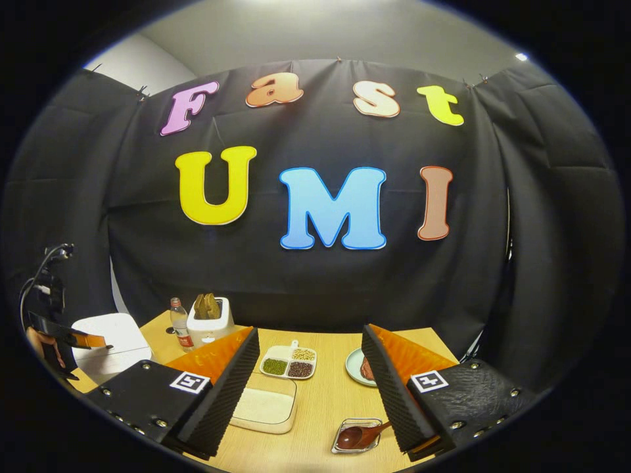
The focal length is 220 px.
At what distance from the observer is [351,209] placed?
69.1cm

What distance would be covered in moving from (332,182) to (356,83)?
543 millimetres

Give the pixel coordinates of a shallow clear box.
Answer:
(265, 404)

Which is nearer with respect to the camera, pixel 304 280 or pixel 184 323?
pixel 184 323

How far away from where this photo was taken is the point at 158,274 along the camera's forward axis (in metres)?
0.676

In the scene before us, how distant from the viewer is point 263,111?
0.658 m

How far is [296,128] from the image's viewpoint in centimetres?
66.7

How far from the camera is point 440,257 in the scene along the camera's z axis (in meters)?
0.700

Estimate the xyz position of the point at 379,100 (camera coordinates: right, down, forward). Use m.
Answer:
(0.262, -0.624, 0.655)

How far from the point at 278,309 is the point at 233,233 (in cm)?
35.1

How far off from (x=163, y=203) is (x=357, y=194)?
740 mm

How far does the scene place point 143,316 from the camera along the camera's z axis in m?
0.629

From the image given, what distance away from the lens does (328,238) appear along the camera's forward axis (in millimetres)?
700

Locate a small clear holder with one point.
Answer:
(341, 444)

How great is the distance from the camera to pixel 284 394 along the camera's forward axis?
38.1 cm

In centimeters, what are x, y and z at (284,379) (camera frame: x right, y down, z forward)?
(-8.1, 44.2, 44.5)

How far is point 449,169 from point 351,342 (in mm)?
814
